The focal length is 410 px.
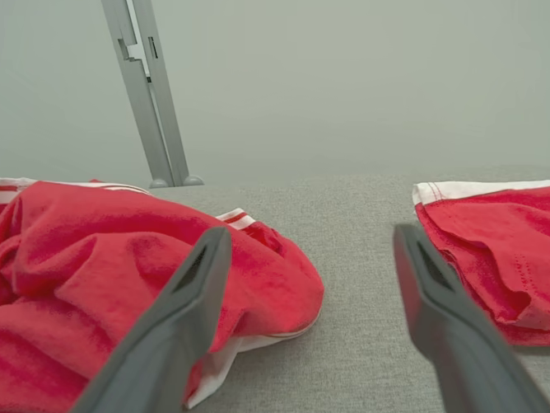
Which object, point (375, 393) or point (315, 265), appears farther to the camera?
point (315, 265)

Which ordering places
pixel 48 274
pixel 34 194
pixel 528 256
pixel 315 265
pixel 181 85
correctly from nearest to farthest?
1. pixel 48 274
2. pixel 34 194
3. pixel 528 256
4. pixel 315 265
5. pixel 181 85

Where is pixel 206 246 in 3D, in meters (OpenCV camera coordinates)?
(-0.017, 0.010, 0.102)

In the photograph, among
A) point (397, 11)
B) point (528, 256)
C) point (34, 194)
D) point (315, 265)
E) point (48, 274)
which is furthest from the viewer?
point (397, 11)

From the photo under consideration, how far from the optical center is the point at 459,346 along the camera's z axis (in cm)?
7.1

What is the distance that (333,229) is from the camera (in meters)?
0.36

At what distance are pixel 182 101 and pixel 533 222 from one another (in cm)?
62.2

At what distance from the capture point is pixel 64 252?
17.7 cm

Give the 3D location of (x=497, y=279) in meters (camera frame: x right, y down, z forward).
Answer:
(0.134, 0.044, 0.239)

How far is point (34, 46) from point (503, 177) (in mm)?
756

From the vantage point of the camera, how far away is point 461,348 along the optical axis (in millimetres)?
71

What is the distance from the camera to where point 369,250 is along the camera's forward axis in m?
0.33

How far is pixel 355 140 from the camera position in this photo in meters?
0.79

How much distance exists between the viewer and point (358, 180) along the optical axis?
46.2 cm

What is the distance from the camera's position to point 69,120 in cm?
76.9

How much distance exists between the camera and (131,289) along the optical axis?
6.80 inches

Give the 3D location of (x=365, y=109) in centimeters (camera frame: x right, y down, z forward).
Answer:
(16.9, -18.2, 75.8)

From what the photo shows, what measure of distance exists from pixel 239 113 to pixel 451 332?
0.72m

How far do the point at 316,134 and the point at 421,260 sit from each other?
2.321 feet

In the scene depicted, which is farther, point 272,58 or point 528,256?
point 272,58

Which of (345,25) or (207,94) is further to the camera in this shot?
(207,94)

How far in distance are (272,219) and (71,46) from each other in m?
0.55

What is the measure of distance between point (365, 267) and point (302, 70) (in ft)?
1.66
